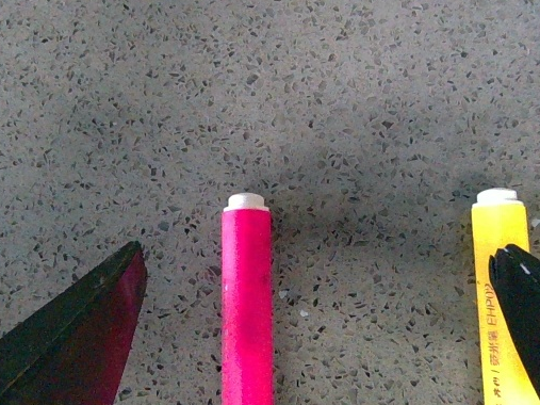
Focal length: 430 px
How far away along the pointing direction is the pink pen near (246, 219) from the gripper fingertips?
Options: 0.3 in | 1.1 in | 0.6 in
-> 1.1 in
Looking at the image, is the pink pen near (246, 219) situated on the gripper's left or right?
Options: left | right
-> left
